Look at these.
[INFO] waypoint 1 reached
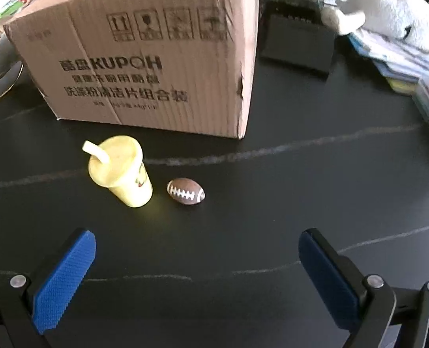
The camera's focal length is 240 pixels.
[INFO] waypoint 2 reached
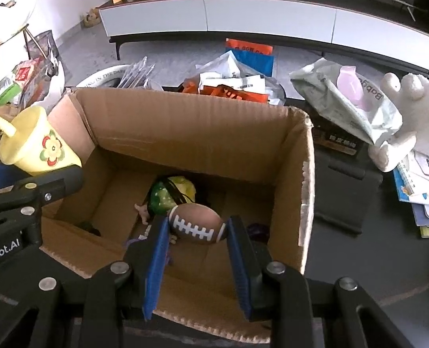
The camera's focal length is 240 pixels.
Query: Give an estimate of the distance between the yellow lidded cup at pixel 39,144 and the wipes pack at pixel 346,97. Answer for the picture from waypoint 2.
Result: approx. 0.305 m
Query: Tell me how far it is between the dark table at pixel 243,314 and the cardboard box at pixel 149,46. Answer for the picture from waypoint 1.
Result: approx. 0.208 m
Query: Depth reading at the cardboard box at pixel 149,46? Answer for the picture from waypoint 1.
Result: approx. 0.151 m
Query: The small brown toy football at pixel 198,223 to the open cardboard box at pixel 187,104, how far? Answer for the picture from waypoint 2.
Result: approx. 0.107 m
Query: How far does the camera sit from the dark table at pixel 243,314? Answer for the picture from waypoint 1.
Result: approx. 0.159 m
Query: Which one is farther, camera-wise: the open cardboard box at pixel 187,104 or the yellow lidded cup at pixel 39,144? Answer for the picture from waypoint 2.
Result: the open cardboard box
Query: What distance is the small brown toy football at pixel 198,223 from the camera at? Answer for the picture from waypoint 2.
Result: approx. 0.118 m
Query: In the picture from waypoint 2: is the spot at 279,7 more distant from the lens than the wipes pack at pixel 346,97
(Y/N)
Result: Y
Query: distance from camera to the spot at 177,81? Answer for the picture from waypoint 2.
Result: approx. 1.192 m
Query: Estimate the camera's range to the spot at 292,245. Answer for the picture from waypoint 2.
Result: approx. 0.123 m
